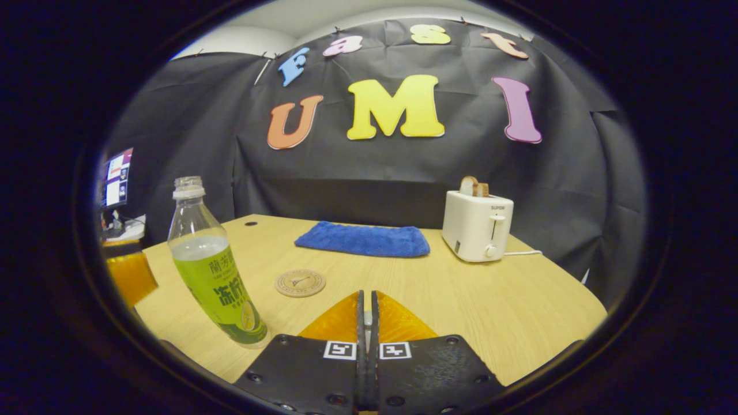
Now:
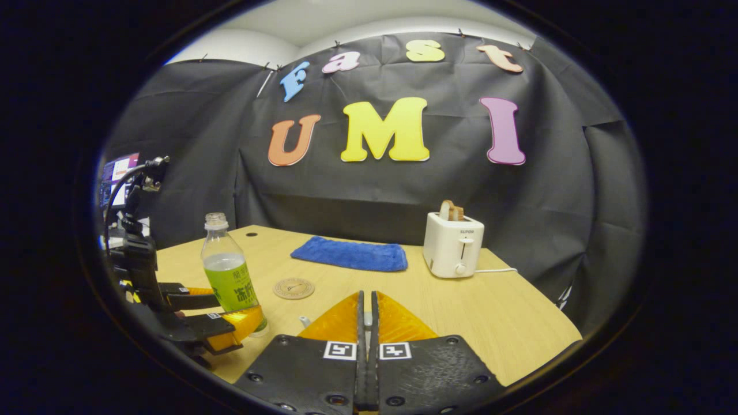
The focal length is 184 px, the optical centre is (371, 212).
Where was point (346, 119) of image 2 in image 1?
[351, 97]
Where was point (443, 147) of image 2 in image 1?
[458, 123]
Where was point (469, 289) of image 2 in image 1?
[498, 273]
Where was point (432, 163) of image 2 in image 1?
[448, 140]
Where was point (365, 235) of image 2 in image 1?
[377, 219]
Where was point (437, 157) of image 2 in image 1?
[453, 133]
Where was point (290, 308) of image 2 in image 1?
[296, 305]
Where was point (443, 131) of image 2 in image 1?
[457, 108]
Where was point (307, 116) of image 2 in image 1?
[308, 97]
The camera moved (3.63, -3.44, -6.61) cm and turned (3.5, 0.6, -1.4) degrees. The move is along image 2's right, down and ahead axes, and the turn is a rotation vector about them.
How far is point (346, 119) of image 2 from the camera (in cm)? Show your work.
In image 1: (351, 97)
Lens distortion: too large to triangulate
Estimated depth ≈ 72.7 cm
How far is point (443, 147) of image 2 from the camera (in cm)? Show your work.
In image 1: (458, 123)
Lens distortion: too large to triangulate
Estimated depth ≈ 59.2 cm
